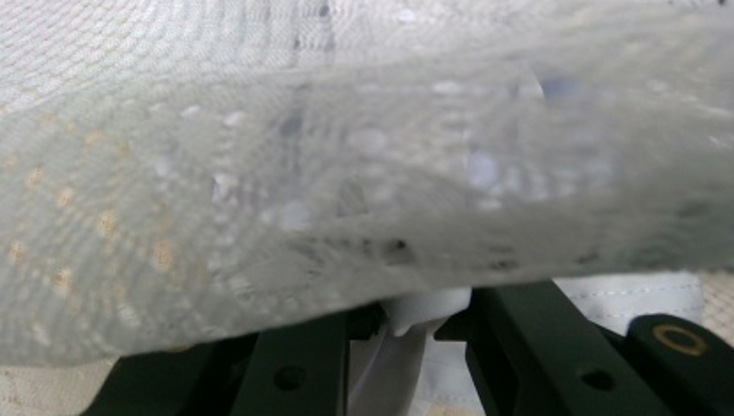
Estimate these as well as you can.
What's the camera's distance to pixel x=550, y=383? Approximately 4.9 centimeters
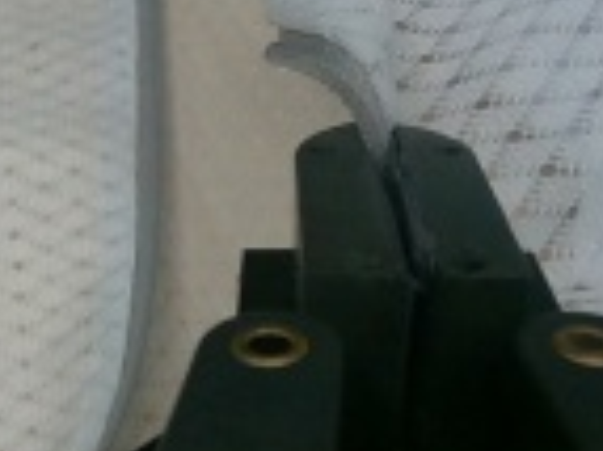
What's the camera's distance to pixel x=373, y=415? Approximately 8.3 centimeters
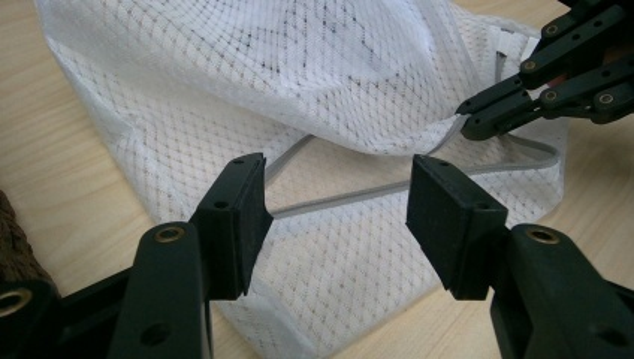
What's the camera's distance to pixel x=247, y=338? Approximately 14.0 centimeters
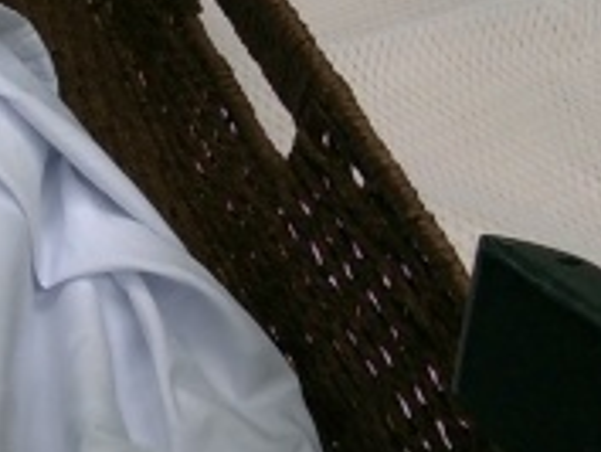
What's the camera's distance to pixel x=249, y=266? Approximately 28.8 centimeters
